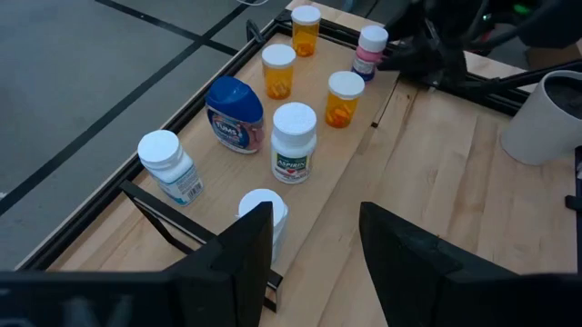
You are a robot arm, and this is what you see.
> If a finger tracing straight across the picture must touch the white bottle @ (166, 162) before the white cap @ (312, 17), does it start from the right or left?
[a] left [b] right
[a]
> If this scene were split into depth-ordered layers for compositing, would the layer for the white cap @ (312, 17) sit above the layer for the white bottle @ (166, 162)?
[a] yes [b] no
[b]
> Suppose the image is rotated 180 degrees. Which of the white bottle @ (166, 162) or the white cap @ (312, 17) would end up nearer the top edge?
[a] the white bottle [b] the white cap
[a]
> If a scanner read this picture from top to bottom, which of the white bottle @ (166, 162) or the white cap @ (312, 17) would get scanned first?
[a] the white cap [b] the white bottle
[a]
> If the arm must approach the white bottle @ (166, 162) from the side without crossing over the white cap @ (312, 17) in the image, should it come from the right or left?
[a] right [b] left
[b]
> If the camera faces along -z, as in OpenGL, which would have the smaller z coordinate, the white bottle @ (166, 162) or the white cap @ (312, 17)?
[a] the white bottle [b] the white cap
[b]
